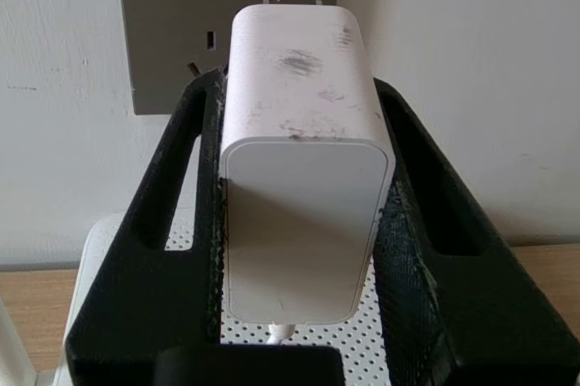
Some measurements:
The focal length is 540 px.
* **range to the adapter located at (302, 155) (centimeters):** 9.0
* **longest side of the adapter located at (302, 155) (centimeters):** 7.2
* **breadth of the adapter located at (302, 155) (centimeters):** 3.0
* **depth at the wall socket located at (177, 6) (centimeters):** 21.1
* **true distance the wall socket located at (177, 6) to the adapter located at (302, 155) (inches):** 5.3
